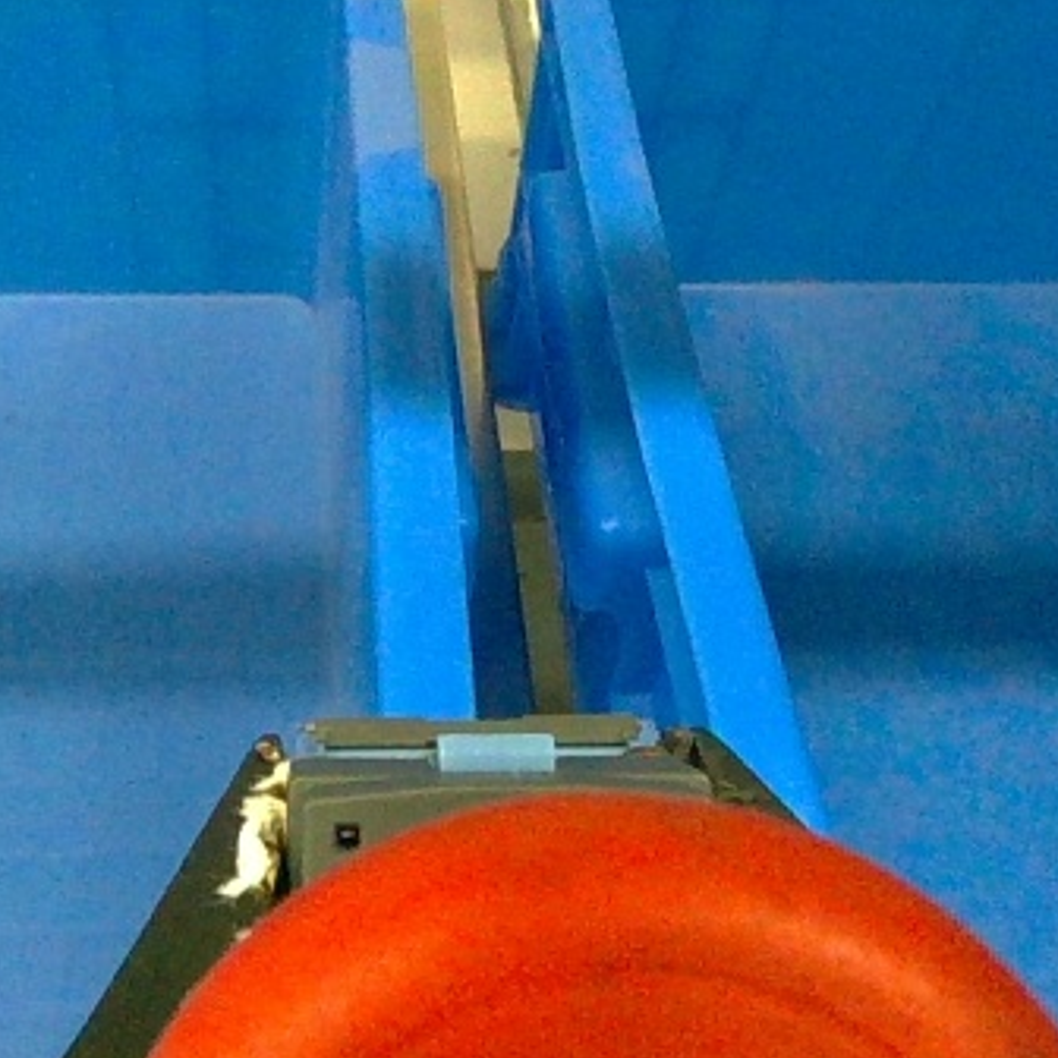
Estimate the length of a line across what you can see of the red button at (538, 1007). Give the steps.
Real span: about 4.6 cm
Endpoints: (181, 1007), (1043, 1007)
Span in pixels = 1043 - 181 = 862 px
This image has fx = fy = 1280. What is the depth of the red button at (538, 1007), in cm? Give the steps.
Distance = focal length * real span / span in pixels = 1280 * 4.6 / 862 = 6.8 cm
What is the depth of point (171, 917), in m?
0.08
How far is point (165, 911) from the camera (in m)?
0.08
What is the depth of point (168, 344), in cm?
45.2
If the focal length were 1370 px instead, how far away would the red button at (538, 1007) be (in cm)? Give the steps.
Distance = focal length * real span / span in pixels = 1370 * 4.6 / 862 = 7.3 cm
